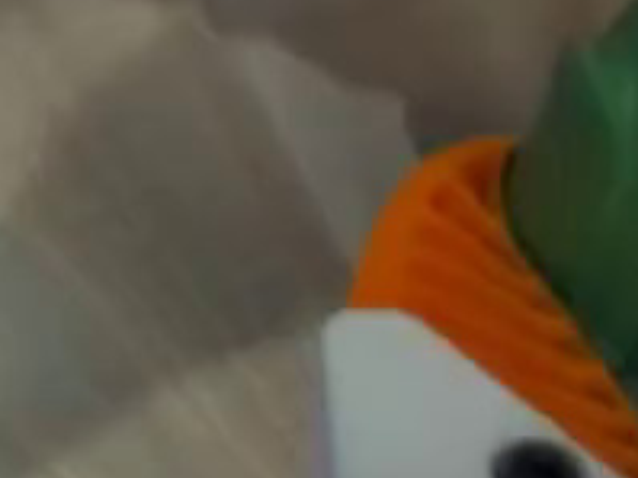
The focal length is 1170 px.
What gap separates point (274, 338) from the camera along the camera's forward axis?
0.781 feet

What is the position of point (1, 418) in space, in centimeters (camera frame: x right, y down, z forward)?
(-6.5, 3.7, 23.8)

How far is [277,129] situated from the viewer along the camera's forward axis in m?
0.21

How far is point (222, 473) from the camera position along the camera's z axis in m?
0.26

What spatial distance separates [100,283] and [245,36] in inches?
2.29

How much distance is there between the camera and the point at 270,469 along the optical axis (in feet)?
0.86

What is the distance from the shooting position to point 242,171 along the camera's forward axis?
212mm

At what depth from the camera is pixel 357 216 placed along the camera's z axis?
223 mm

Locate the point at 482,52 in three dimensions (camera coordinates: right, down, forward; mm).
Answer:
(29, -33, 206)

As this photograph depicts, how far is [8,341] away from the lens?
227 millimetres

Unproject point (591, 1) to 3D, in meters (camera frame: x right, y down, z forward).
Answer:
(0.047, -0.041, 0.203)

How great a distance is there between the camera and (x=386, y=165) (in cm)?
21.6

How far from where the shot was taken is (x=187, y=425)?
0.816ft
